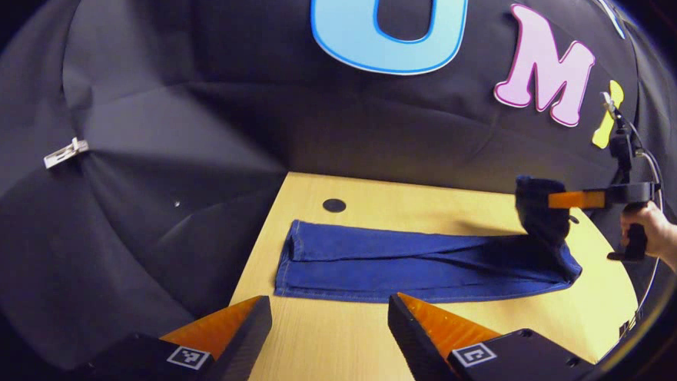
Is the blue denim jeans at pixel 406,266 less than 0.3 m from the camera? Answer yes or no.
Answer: No.
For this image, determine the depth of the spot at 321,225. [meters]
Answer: Maybe 0.507 m.
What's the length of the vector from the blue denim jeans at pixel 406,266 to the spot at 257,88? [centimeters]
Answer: Best guess: 48.0 cm.
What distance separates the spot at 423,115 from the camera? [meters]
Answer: Roughly 0.468 m.
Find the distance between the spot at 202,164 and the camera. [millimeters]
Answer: Roughly 508 mm from the viewpoint.
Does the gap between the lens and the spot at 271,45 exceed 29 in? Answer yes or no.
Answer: No.
